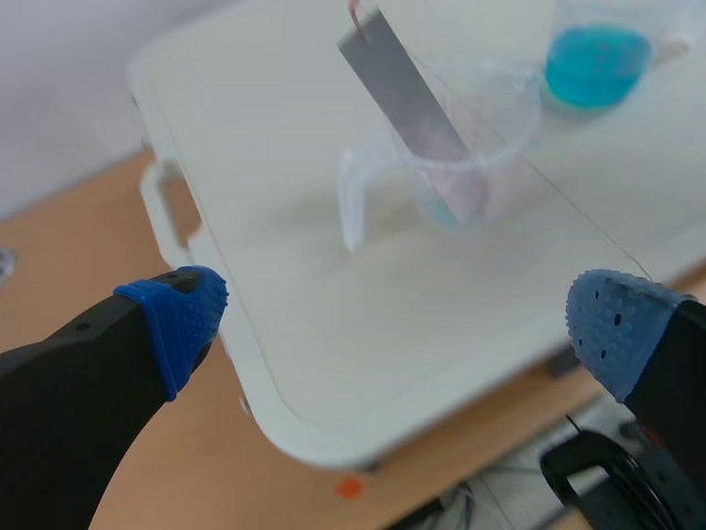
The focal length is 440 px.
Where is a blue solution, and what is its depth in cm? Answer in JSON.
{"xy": [597, 63], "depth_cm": 33.2}
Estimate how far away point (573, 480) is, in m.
0.505
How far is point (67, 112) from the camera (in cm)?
68.8
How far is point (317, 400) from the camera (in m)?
0.281
